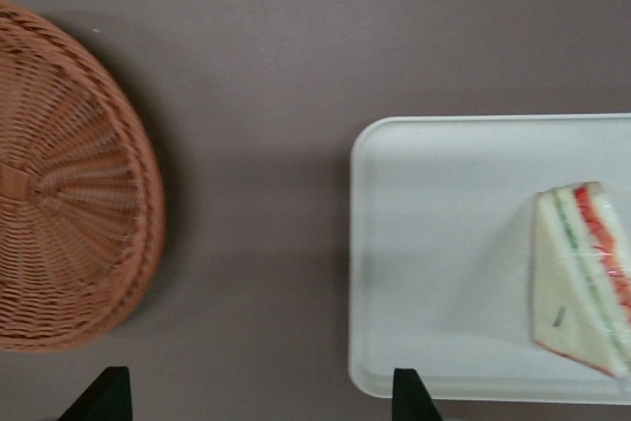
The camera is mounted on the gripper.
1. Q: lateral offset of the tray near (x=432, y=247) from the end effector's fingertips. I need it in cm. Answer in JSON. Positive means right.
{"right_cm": 13.1}
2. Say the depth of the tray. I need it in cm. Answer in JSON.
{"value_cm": 39.1}
